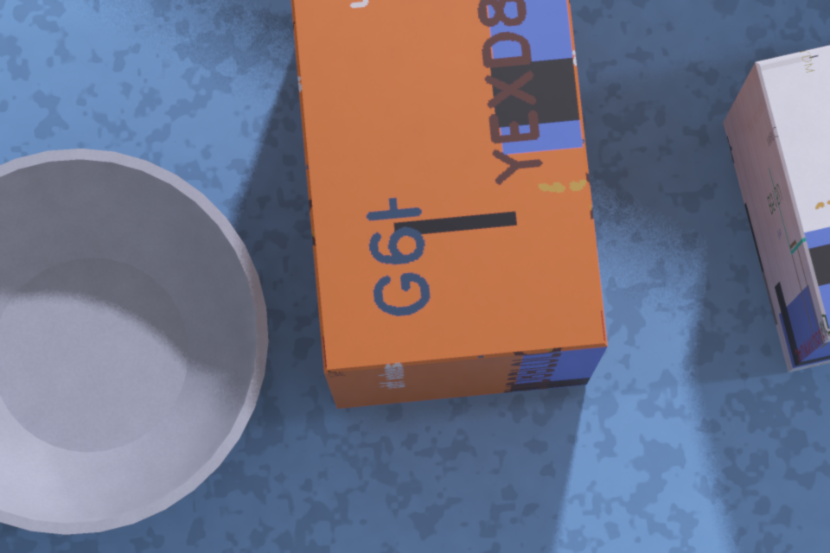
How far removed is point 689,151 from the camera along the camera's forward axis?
656 mm

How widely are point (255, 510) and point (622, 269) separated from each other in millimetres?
124

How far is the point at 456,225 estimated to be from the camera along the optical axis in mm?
571

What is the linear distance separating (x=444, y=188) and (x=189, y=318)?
0.346ft

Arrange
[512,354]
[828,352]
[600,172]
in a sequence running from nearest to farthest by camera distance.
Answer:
[512,354] → [828,352] → [600,172]

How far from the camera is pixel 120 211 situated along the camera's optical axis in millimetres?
640

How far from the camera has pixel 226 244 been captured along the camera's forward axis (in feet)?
2.04

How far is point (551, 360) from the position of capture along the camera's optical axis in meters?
0.58

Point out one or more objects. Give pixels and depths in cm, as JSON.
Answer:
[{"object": "bowl", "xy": [118, 340], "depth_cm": 64.4}]

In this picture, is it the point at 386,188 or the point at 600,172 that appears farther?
the point at 600,172

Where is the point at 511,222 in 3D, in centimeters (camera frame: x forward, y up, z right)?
(57.1, 1.3, 2.4)

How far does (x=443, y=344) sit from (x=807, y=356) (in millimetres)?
108

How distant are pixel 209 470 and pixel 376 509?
0.184 ft

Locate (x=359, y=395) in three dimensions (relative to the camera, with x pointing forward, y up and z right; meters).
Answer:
(0.617, -0.032, -0.015)

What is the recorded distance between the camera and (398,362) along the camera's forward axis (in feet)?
1.85

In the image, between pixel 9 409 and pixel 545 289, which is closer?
pixel 545 289

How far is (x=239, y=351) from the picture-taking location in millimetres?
629

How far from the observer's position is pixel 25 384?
642mm
